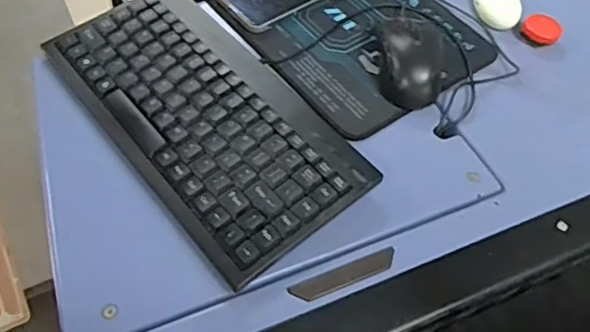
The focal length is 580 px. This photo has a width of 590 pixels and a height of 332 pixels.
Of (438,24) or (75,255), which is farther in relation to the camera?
(438,24)

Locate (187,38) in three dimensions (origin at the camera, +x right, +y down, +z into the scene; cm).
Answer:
(-9.9, -11.8, 51.7)

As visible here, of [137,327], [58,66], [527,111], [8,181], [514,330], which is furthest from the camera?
[8,181]

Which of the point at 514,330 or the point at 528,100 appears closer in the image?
the point at 514,330

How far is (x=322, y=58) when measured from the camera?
0.559 m

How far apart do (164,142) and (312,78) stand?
159 mm

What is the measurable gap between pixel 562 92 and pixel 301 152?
29.2cm

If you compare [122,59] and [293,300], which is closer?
[293,300]

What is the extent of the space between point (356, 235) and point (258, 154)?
9.9cm

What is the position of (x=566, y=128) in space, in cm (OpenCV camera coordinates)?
(24.7, -3.6, 54.6)

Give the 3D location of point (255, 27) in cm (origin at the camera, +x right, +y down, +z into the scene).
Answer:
(-4.0, -13.9, 56.8)

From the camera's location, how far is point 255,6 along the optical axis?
57.9 centimetres

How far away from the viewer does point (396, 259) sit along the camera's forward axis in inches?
17.67

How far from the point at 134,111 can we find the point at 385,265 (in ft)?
0.776

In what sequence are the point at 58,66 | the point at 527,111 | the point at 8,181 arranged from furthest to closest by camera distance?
the point at 8,181
the point at 527,111
the point at 58,66

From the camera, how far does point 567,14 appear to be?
66.0cm

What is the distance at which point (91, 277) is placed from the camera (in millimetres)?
406

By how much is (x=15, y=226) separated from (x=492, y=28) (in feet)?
2.071

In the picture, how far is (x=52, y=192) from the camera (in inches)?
17.32

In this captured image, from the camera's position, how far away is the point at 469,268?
453 millimetres

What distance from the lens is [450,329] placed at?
0.426m

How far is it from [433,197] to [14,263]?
51.7 centimetres

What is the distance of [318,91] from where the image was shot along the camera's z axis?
53.1 centimetres
